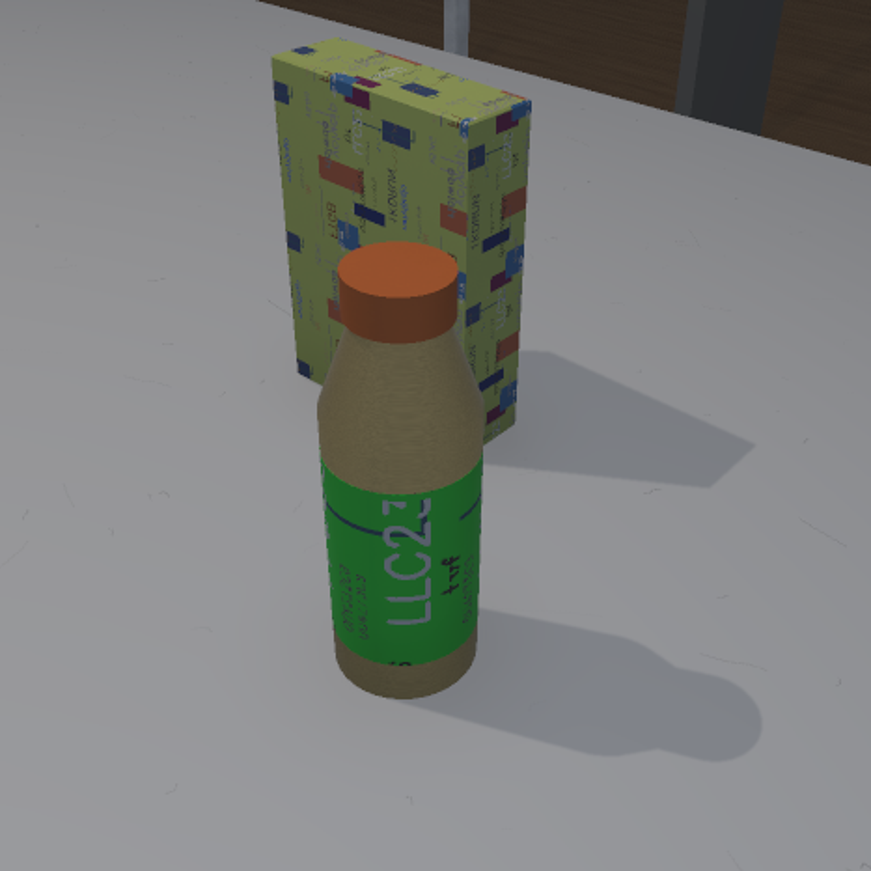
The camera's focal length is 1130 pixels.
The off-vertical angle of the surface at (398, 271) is 90°.
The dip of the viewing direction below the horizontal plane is 36°.
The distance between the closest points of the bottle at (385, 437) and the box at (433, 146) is 7.6 cm.
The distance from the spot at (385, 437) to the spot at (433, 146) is 13.1 cm.
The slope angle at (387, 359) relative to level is 70°.
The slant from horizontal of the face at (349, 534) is 90°.
